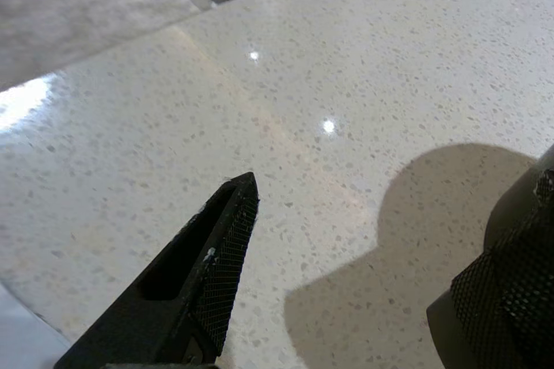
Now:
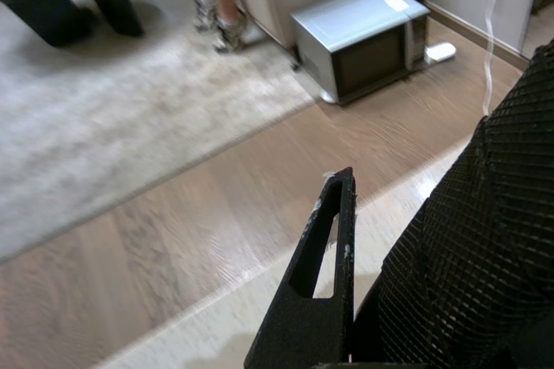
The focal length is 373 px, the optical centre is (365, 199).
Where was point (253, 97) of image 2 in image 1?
[125, 4]
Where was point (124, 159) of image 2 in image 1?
out of view
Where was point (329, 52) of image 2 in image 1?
out of view
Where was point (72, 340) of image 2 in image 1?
out of view
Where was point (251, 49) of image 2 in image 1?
out of view
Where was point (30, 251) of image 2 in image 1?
out of view
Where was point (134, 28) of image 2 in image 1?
out of view
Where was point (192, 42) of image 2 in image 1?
out of view
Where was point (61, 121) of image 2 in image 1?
out of view
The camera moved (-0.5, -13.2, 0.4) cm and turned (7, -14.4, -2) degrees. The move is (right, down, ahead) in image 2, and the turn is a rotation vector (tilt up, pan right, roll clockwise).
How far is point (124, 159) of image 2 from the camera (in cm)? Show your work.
Same point in image 1: out of view, so can't triangulate
Depth by eye ~ 159.3 cm
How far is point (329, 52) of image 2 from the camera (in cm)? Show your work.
Same point in image 1: out of view, so can't triangulate
Depth by eye ~ 144.1 cm
